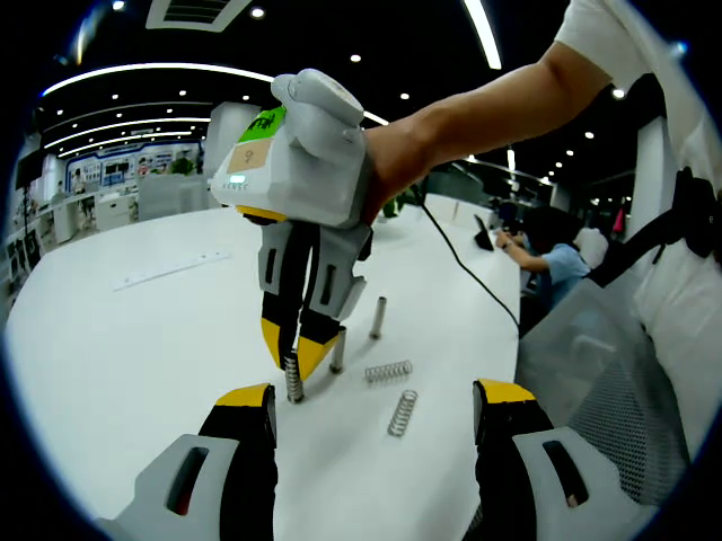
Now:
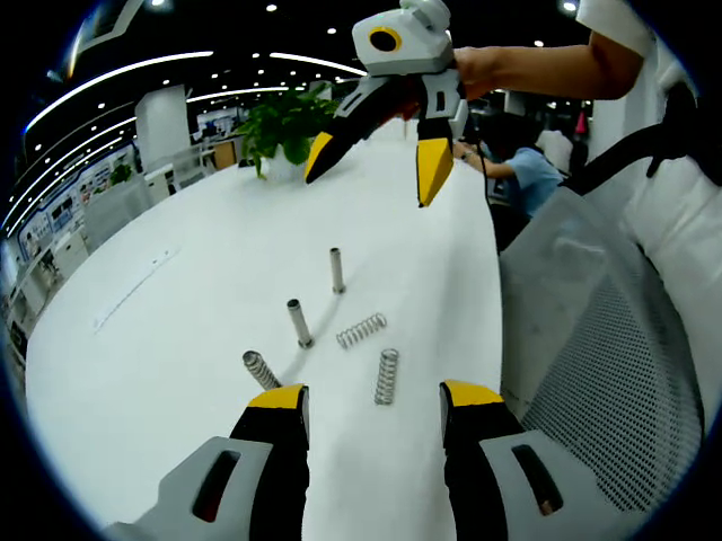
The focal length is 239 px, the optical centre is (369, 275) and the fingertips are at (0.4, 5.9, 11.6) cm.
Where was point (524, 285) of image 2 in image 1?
[538, 377]
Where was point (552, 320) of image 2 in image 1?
[560, 413]
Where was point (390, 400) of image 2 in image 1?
[402, 434]
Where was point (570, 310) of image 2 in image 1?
[578, 403]
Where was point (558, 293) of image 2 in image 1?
[571, 389]
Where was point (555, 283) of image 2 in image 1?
[569, 379]
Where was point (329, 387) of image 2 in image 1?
[349, 412]
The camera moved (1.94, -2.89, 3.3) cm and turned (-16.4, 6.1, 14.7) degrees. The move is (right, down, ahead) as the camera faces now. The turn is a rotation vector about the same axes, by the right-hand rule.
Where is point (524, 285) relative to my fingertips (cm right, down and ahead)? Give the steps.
Match in image 1: (538, 377)
Lens distortion: too large to triangulate
Depth by eye ≈ 27.6 cm
Right of the camera ≈ 21.0 cm
Down from the camera ≈ 1.4 cm
From the fingertips = (right, down, depth) - fingertips = (21.0, 1.4, 27.6) - (0.4, 5.9, 11.6) = (20.6, -4.5, 16.0) cm
Between the fingers? no
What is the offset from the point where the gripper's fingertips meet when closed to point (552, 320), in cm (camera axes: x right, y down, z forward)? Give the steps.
Match in image 1: (560, 413)
Lens distortion: too large to triangulate
Depth by eye ≈ 21.1 cm
Right of the camera ≈ 20.8 cm
Down from the camera ≈ 5.1 cm
From the fingertips = (right, down, depth) - fingertips = (20.8, 5.1, 21.1) - (0.4, 5.9, 11.6) = (20.4, -0.8, 9.5) cm
Between the fingers? no
